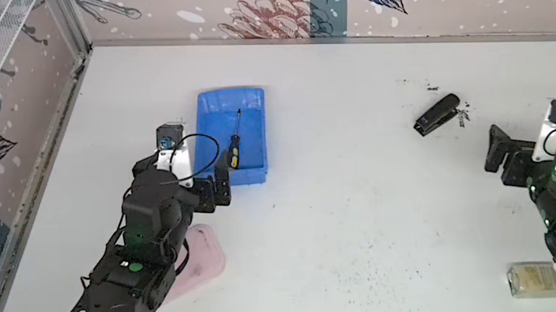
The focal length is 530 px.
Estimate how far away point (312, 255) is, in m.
0.91
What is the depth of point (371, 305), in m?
0.85
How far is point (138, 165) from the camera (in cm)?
77.3
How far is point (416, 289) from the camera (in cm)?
87.3
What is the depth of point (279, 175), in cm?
101.9
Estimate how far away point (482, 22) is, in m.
1.25
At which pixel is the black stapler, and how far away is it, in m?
(444, 110), 1.060 m
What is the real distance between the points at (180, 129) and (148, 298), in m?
0.22
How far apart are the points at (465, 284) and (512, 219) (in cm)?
15.8
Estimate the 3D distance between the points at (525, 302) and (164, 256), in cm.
58.0
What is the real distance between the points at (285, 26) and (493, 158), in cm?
62.7
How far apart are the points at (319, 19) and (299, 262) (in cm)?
57.0
